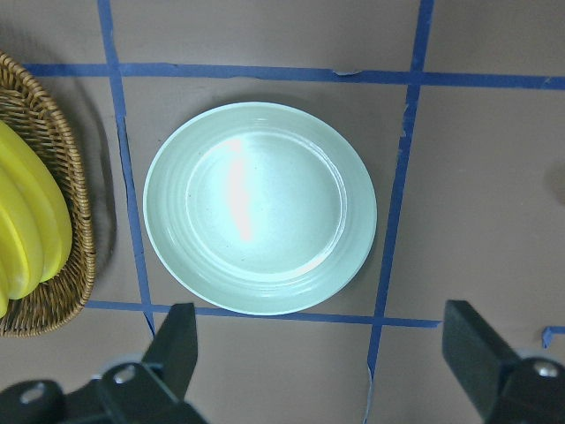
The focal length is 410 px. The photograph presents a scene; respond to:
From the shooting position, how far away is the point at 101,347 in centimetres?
45.5

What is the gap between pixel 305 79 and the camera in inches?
12.70

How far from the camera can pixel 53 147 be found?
1.147ft

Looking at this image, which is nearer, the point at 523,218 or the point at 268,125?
the point at 268,125

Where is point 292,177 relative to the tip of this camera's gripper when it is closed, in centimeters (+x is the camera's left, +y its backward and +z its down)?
(0.9, -19.1, -6.7)

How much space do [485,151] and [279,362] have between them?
0.970 ft

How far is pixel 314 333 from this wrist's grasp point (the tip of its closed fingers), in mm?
284

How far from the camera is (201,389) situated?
0.473m

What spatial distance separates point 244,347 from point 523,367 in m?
0.372

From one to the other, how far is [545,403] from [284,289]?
30.9 centimetres

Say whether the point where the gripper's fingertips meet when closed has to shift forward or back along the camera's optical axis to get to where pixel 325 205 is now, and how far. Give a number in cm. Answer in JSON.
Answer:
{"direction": "forward", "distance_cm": 20.0}

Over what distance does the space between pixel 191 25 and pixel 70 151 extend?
134 millimetres

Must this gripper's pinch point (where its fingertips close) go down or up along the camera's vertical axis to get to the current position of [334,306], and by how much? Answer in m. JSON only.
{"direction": "down", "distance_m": 0.056}

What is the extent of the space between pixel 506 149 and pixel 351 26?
16.0cm

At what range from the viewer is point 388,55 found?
1.025 feet

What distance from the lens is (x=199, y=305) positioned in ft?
1.382

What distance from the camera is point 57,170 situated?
0.355 m

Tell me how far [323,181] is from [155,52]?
16.8 cm

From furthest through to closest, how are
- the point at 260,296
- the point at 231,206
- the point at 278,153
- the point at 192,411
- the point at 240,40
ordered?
1. the point at 260,296
2. the point at 231,206
3. the point at 278,153
4. the point at 240,40
5. the point at 192,411

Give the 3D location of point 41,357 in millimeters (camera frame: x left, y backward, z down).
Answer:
(282, -467, 167)

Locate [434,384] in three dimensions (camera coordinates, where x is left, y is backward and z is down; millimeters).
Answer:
(-159, -449, 190)

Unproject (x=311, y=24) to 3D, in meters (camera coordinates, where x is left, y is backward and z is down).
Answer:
(-0.016, -0.306, -0.139)

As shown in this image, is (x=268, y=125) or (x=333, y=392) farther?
(x=333, y=392)

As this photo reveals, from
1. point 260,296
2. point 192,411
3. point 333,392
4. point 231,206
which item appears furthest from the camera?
point 333,392

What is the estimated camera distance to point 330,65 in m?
0.318

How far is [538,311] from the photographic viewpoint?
0.402 m
